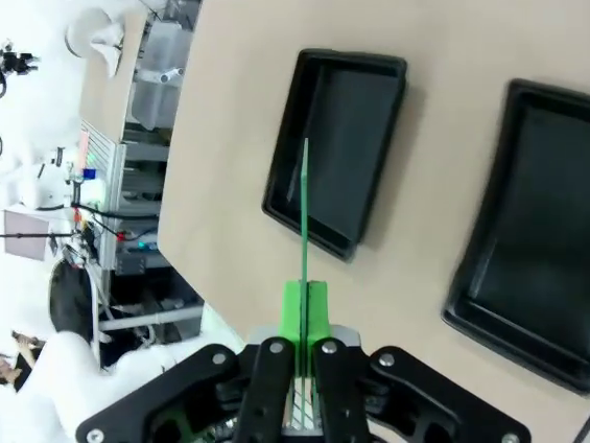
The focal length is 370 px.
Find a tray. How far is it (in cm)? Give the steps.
Pixel: (346, 95)
Edge pixels: (309, 236), (356, 53)
Span in pixels = √((356 − 309)² + (236 − 53)²) = 189 px
Real span ≈ 18.8 cm
Depth = focal length × real span ÷ span in pixels = 370 × 18.8 ÷ 189 = 36.8 cm
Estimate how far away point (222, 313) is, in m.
0.544
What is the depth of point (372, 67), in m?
0.333
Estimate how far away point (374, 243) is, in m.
0.352
